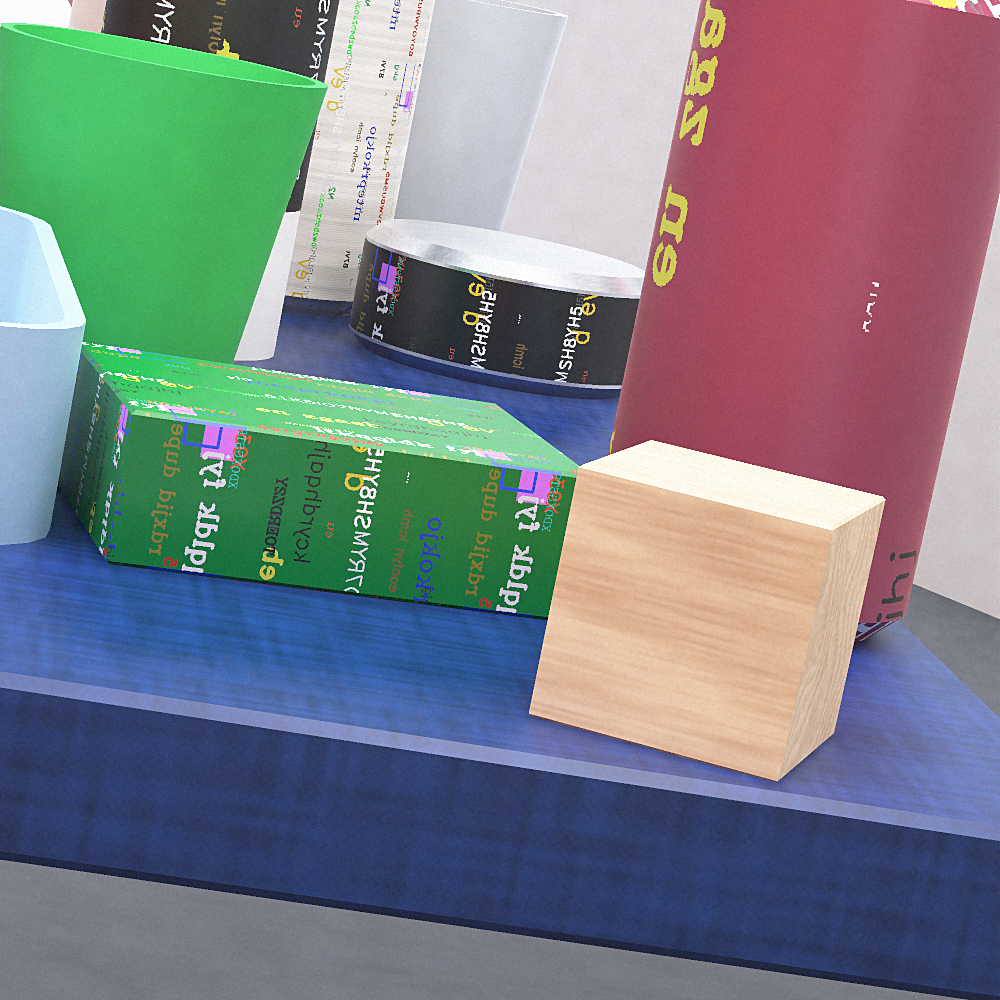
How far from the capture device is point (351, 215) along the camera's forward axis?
0.955 meters

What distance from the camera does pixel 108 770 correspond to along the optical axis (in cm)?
50.3

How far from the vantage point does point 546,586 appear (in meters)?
0.609

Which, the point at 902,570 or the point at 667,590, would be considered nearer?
the point at 667,590

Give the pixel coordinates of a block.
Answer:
(706, 607)

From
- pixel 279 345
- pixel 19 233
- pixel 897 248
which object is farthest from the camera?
pixel 279 345

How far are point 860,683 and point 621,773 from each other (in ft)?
0.355

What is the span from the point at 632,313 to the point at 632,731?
0.383 m

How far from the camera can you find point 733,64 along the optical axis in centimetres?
62.2

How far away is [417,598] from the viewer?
603 mm

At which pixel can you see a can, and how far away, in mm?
[496, 308], 884 mm

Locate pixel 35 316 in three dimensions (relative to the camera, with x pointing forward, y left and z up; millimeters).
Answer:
(673, 97, 38)

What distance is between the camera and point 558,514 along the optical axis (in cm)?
60.7

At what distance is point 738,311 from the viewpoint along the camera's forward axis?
0.622 m

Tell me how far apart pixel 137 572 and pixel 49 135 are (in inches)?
7.67

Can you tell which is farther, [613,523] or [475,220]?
[475,220]

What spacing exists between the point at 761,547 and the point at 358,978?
1.937 metres

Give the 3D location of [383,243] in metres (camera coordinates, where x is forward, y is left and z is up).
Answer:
(0.903, 0.033, 0.072)

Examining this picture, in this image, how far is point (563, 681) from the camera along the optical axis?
1.750 ft
